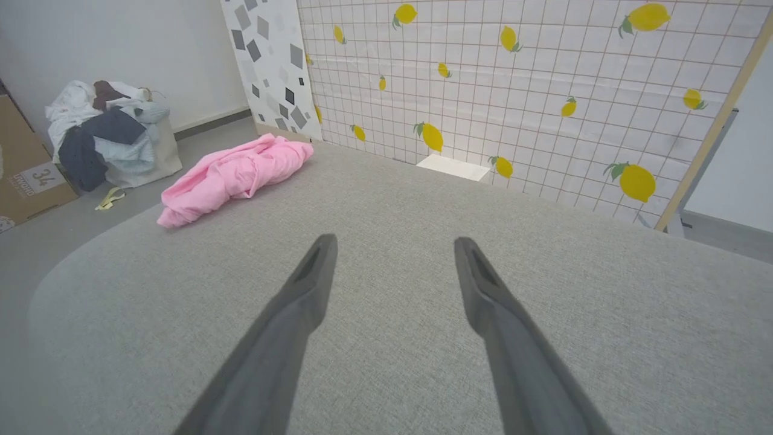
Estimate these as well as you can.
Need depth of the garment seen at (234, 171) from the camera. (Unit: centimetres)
Roughly 41.1 centimetres.

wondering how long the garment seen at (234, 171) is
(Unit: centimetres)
Roughly 22.4 centimetres.

